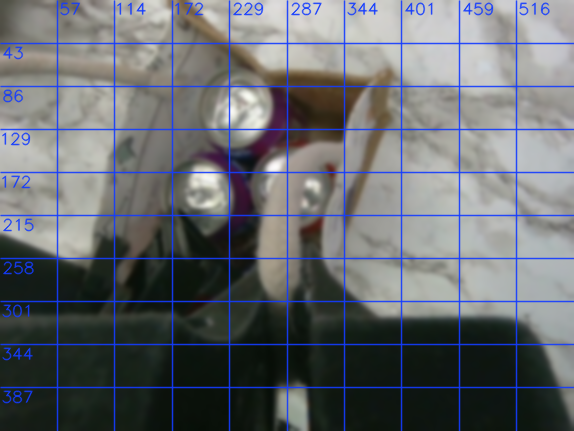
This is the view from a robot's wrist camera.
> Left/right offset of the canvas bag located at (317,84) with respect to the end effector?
Right 0.5 inches
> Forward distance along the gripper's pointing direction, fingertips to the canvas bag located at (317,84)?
4.6 inches
